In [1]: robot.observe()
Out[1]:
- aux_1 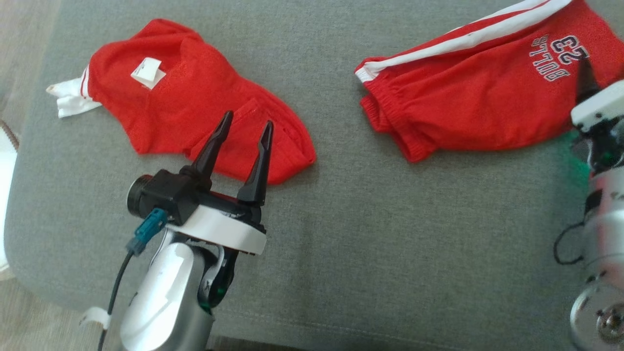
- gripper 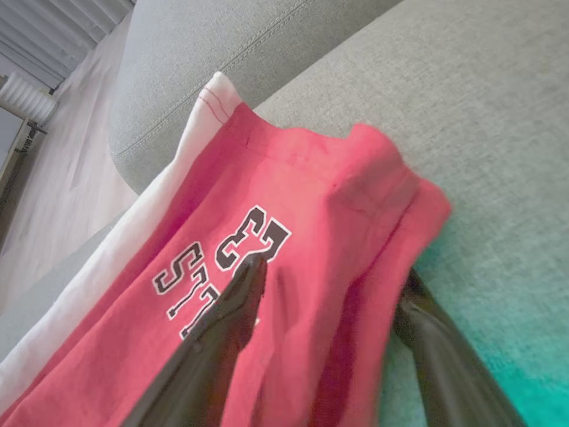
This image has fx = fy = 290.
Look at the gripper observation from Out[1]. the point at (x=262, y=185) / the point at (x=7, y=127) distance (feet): 9.9
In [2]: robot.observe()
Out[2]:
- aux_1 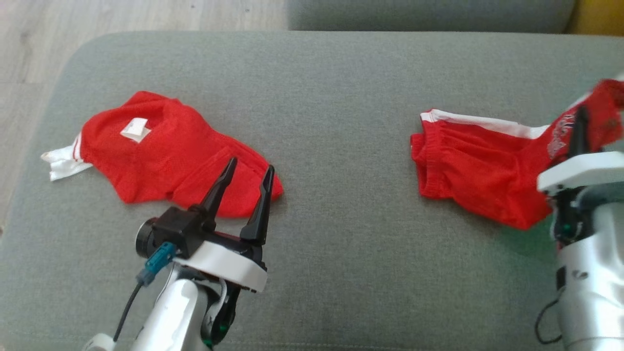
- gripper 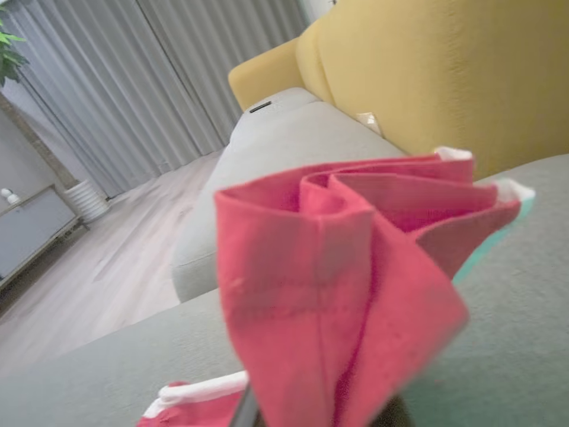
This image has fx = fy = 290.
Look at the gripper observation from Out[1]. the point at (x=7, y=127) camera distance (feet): 7.6
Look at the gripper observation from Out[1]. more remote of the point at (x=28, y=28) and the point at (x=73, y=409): point at (x=28, y=28)
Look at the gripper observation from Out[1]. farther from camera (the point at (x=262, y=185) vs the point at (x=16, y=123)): point at (x=16, y=123)
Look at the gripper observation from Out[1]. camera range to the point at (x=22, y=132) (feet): 7.9
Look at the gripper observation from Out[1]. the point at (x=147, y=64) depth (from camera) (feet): 1.4
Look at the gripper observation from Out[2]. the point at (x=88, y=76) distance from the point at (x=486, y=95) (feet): 13.0
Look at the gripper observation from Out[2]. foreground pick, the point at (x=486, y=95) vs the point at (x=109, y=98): point at (x=486, y=95)
